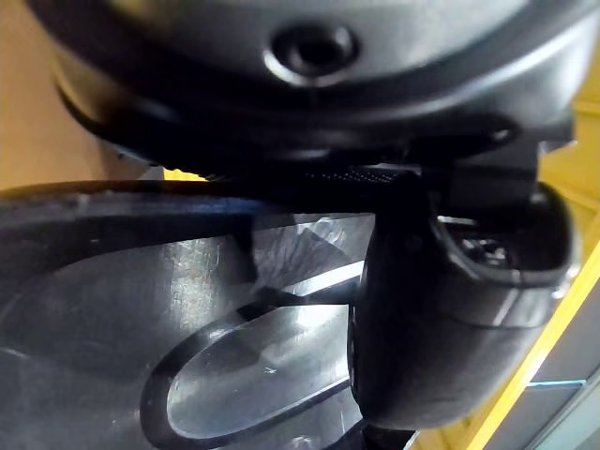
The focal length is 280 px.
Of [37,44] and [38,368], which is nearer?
[38,368]

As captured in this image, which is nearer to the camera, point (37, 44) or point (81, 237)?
point (81, 237)

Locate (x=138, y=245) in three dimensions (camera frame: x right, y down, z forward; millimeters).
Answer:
(-37, 1, 59)

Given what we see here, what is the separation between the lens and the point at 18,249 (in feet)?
0.158

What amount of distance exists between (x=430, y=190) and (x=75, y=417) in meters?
0.103

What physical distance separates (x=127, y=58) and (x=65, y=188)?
25 millimetres

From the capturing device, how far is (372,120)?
0.044 metres

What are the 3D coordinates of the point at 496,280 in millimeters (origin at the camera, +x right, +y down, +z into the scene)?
(30, 7, 45)

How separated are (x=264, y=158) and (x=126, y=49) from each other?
2.5cm

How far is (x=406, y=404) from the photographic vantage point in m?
0.067

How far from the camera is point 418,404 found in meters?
0.065

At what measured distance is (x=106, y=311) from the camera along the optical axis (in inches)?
2.58

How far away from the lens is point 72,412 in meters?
0.071

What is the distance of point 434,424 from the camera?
2.74 inches

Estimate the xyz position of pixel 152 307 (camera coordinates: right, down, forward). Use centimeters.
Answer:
(-4.1, 1.8, 7.2)

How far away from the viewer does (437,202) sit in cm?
5.5

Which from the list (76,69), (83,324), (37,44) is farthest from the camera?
(37,44)

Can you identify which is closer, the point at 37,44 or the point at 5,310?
the point at 5,310

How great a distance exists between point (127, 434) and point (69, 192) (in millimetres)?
80

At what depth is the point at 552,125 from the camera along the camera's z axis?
0.045 m

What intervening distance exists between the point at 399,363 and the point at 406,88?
0.055 m

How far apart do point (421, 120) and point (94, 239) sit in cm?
6.3

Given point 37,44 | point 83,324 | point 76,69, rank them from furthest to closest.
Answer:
point 37,44 → point 83,324 → point 76,69
